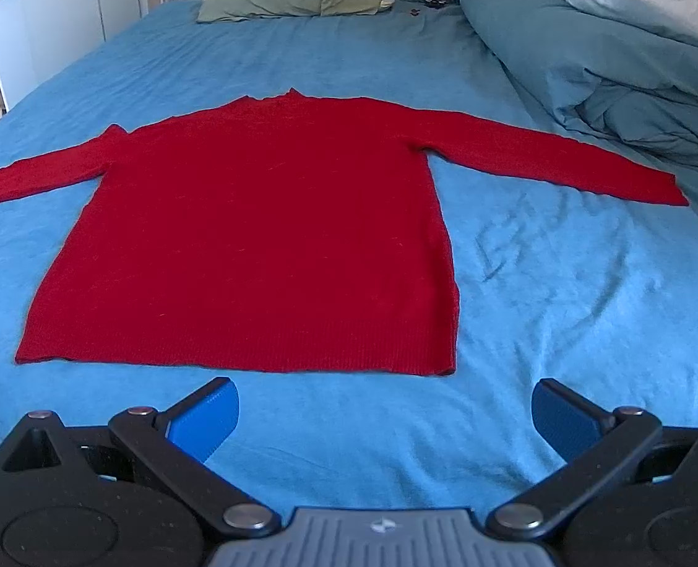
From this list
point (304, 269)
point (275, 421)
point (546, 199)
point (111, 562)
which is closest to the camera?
point (111, 562)

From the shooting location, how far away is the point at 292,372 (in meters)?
0.390

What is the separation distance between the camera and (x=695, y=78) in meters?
0.548

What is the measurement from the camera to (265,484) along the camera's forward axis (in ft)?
1.022

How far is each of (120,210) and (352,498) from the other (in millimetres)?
493

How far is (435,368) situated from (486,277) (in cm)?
14.9

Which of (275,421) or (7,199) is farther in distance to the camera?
(7,199)

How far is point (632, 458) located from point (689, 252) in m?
0.627

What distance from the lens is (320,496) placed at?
0.306 metres

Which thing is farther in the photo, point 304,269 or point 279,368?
point 304,269

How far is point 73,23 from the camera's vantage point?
3.983 feet

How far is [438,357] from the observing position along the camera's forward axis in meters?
0.404

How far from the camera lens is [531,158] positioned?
2.189 feet

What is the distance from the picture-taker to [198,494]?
65mm

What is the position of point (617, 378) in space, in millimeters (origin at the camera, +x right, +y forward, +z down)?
(257, 383, 91)

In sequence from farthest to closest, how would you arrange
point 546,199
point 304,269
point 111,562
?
point 546,199, point 304,269, point 111,562

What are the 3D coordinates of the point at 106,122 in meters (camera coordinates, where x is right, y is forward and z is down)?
(-0.528, 0.854, -0.347)

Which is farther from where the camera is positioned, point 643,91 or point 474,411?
point 643,91

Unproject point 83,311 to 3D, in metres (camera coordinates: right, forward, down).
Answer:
(-0.287, 0.435, 0.028)

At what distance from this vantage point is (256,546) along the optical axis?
0.053 meters

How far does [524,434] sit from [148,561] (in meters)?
0.353

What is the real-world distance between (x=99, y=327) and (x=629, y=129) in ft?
2.575

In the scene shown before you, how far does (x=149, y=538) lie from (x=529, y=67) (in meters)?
0.921
